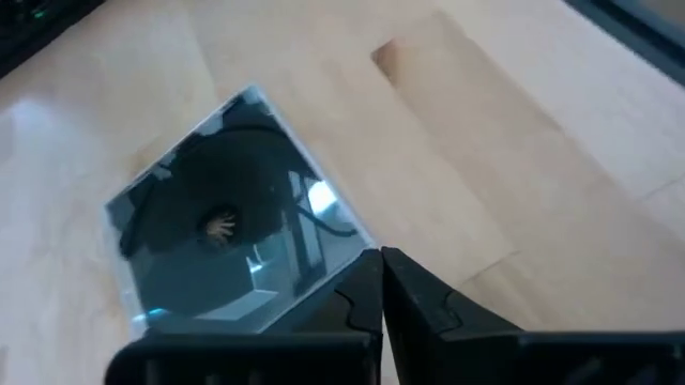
### When you look at this photo, can you tell me which of the two, the spot at pixel 416,67 or the spot at pixel 569,252, is positioned farther away from the camera that took it?
The spot at pixel 416,67

### From this vantage point, how far off is the spot at pixel 594,140?
5.6 in

### Of the spot at pixel 223,118 and the spot at pixel 559,220, which one is farther from the camera?
The spot at pixel 223,118

### How far into the scene is the spot at pixel 145,347, counting from the camera?
1.4 in

### Find the distance between the spot at pixel 121,83 and the camera.
11.2 in

